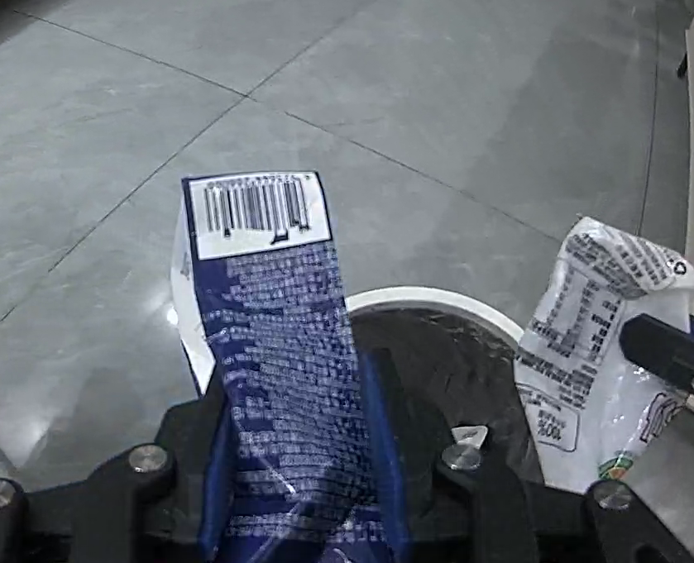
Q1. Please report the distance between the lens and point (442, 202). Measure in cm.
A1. 83 centimeters.

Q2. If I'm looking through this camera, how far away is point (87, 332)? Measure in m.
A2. 0.66 meters.

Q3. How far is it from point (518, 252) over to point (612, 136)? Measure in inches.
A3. 18 inches.

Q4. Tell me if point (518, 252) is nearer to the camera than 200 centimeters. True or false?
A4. True.

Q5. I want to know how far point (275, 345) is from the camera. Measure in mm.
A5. 119 millimeters.

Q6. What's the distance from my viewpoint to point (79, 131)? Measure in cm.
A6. 88 centimeters.

